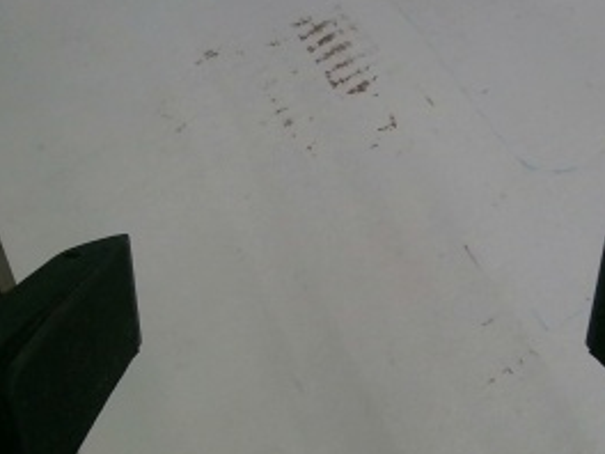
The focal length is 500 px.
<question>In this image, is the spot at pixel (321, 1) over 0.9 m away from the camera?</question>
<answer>Nope</answer>
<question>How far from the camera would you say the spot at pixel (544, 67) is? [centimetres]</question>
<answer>33.9 cm.</answer>
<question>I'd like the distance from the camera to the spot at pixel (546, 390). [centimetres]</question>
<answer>That's 26.6 cm.</answer>
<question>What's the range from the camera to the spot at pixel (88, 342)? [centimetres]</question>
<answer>7.6 cm or so.</answer>
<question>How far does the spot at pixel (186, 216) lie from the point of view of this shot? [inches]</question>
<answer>Somewhere near 11.8 in.</answer>
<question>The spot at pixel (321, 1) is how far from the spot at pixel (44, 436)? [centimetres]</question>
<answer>Approximately 34.9 cm.</answer>
